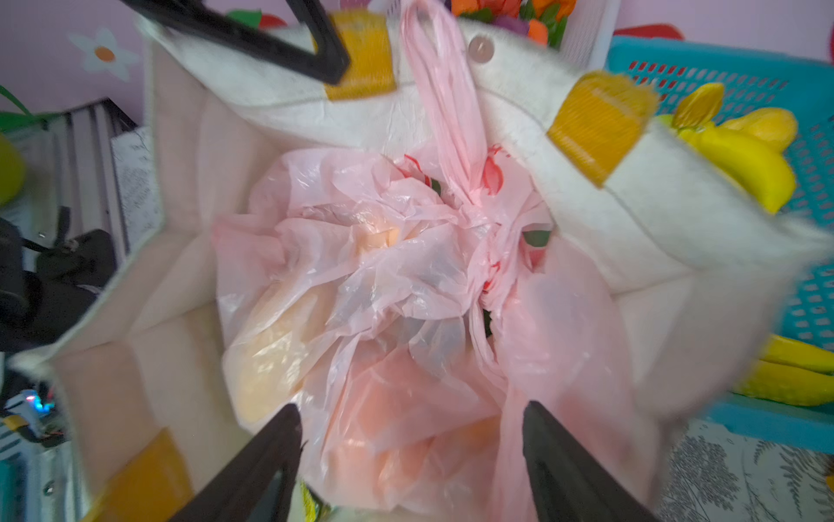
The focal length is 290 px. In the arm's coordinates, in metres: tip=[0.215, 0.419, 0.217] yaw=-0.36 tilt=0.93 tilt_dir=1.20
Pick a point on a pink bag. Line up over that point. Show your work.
Pink bag: at (366, 267)
Going straight down, the gripper lands at: (407, 417)
Offset right in the picture ~ -0.025 m
Offset up in the picture ~ 0.075 m
Picture right, in the arm's axes = (cos(yaw), sin(yaw)) = (cos(-0.36), sin(-0.36)) = (0.936, -0.352)
Picture up, in the arm's axes = (-sin(yaw), cos(yaw)) = (0.352, 0.936)
Move = offset right * picture right + offset up * picture up = -0.025 * (0.936, -0.352) + 0.075 * (0.352, 0.936) = (0.003, 0.079) m
Target = tip + move = (0.215, 0.419) + (0.003, 0.079) = (0.218, 0.498) m
Length of the move = sqrt(0.003**2 + 0.079**2) = 0.079 m
Lined up before the move (within 0.02 m)? 0.079 >= 0.02, so no
